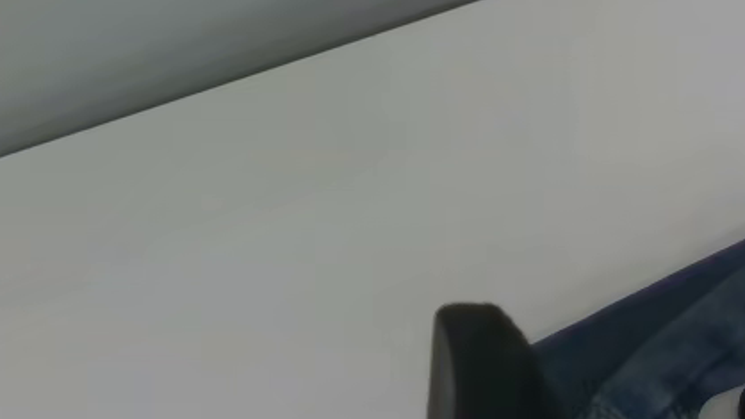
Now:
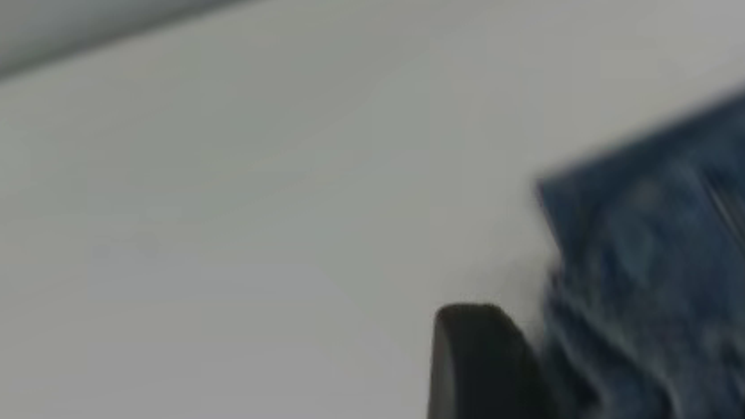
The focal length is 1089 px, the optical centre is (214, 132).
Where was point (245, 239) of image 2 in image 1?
out of view
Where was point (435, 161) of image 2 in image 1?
[274, 318]
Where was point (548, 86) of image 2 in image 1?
[413, 219]
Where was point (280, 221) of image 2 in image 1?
[77, 399]
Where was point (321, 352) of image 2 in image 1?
out of view
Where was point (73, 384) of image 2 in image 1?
out of view
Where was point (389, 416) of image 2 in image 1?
out of view
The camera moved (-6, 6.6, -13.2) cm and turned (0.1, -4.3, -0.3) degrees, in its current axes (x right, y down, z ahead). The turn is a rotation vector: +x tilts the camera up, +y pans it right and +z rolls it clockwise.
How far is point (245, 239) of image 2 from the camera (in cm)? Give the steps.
In image 1: out of view, so can't triangulate
Estimated depth ≈ 60.5 cm
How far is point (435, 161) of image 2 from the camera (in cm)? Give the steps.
In image 1: (274, 318)
Lens distortion: small
Corrected for the turn = (274, 318) rotated by (-0.1, 4.3, 0.3) degrees = (356, 322)
Shift in y = 322 − 161 = 161 px
Pixels from centre = 322 − 132 = 190 px
Depth = (focal length × move down − pixels from centre × move ahead) ÷ shift = (1089 × 6.6 − 190 × (-13.2)) ÷ 161 = (7187.4 − (-2508)) ÷ 161 = 9695.4 ÷ 161 = 60.2 cm
